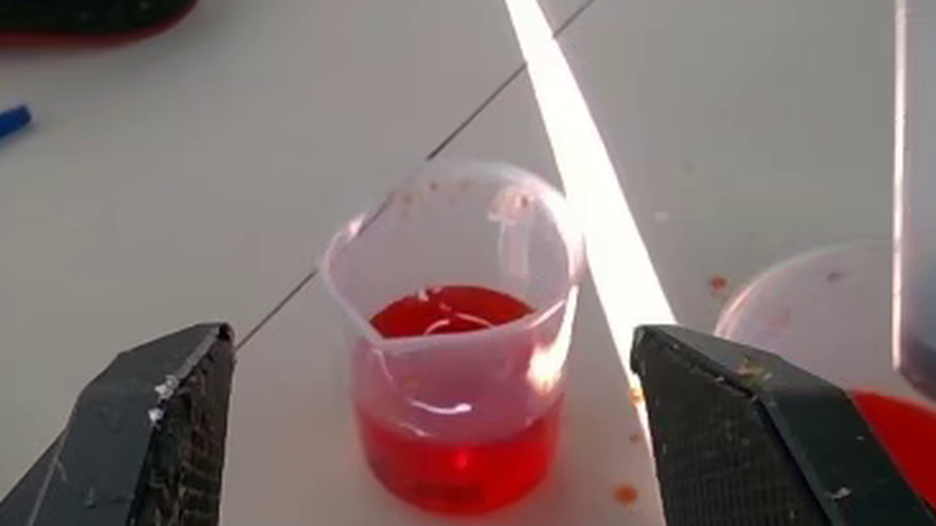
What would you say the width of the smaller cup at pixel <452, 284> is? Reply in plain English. I'd put it at 6.7 centimeters.
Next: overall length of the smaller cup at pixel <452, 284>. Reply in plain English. Maybe 10.7 centimeters.
